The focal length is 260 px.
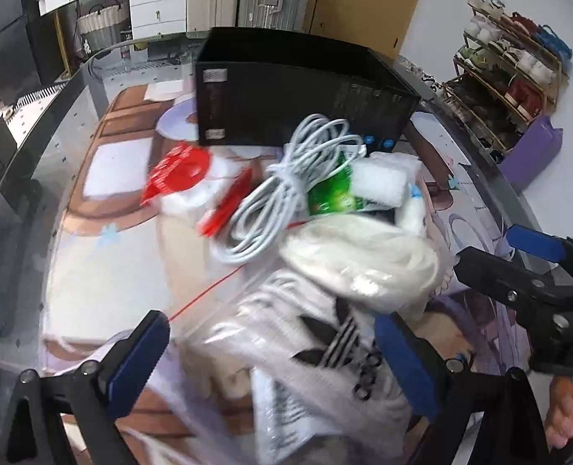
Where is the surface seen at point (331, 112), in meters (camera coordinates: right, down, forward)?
(0.035, -0.091, 0.180)

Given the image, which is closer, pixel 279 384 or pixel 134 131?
pixel 279 384

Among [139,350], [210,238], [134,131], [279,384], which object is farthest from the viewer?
[134,131]

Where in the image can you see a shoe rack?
(501, 73)

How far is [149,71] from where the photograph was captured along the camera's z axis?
30.5 centimetres

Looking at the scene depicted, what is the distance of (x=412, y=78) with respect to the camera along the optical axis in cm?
44.6

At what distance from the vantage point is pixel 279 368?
94 mm

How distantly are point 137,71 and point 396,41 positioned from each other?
2.42 meters

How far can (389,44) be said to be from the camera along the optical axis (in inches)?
69.32

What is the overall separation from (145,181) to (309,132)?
4.76 inches

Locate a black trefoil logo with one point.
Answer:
(316, 362)

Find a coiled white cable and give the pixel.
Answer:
(274, 194)

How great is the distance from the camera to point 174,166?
148 mm

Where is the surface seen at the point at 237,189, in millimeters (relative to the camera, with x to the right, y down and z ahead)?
(-30, -27, 157)

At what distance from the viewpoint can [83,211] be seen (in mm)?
144

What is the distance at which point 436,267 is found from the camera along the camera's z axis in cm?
10.4

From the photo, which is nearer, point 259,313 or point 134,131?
point 259,313

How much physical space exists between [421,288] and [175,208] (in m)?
0.14

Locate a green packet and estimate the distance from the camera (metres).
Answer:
[333, 194], 0.168 metres

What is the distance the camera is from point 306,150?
0.15 metres

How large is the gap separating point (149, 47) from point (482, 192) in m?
0.64
